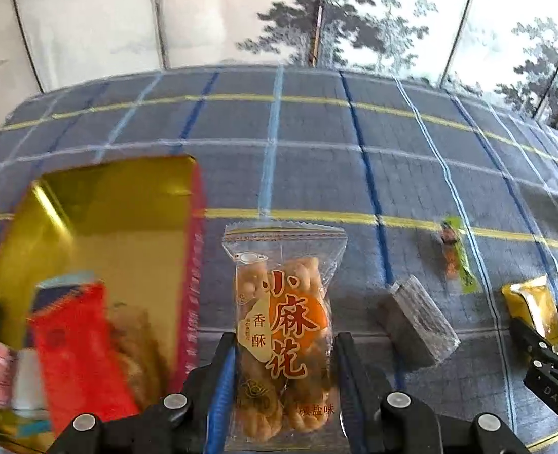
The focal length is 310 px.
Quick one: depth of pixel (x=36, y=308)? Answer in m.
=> Maybe 0.177 m.
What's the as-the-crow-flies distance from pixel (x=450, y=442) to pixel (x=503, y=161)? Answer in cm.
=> Straight line: 44.8 cm.
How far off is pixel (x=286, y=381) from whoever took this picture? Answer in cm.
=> 9.5 cm from the camera.
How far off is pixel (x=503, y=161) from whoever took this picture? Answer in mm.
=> That's 366 mm.
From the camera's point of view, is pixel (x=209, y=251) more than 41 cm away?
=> no
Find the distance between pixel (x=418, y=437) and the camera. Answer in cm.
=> Approximately 5.5 cm.
